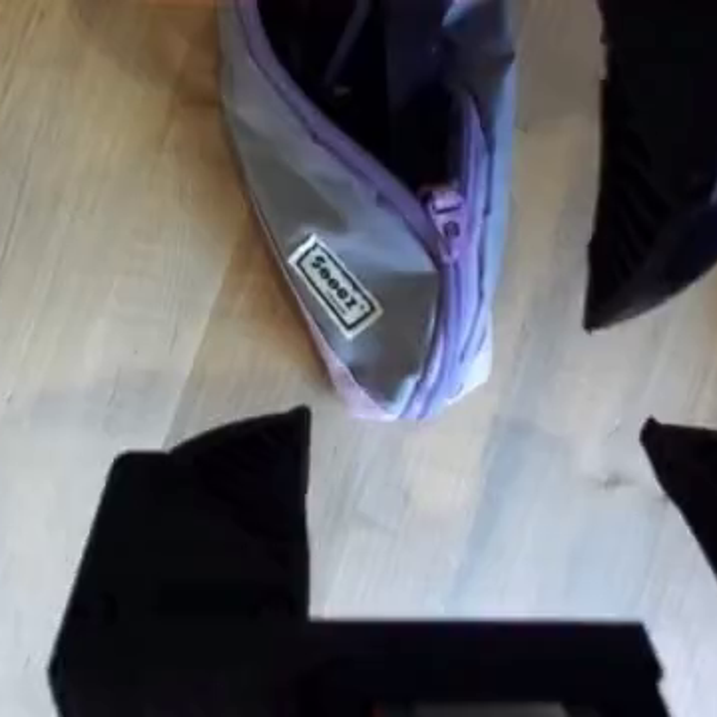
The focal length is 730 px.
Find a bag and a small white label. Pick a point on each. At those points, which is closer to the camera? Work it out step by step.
Bag: at (385, 241), depth ≈ 24.9 cm
Small white label: at (345, 297), depth ≈ 27.4 cm
Comparison: 24.9 < 27.4
Closer: bag
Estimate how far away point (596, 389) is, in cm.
33.8
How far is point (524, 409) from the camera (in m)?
0.335
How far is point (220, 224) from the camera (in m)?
0.327
